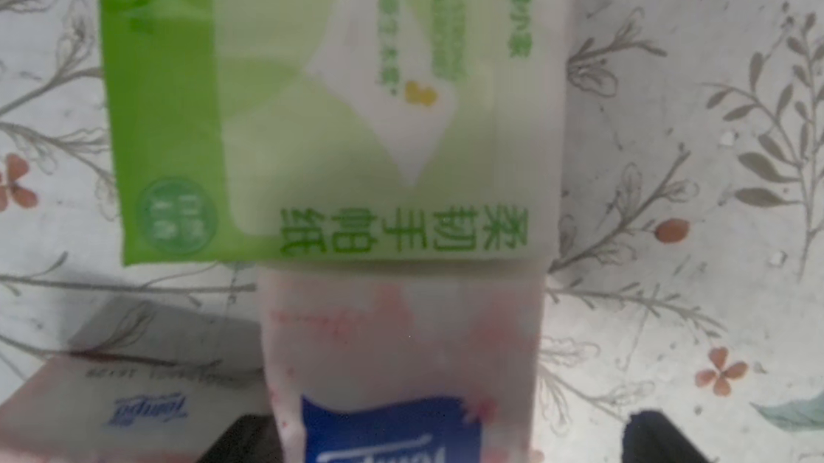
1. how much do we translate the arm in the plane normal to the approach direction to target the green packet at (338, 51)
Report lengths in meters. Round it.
0.02 m left / 0.07 m up
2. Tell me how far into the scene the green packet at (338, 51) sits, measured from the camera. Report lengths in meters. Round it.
0.07 m
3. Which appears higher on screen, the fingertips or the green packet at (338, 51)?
the green packet at (338, 51)
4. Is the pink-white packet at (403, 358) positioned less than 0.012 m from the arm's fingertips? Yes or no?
no
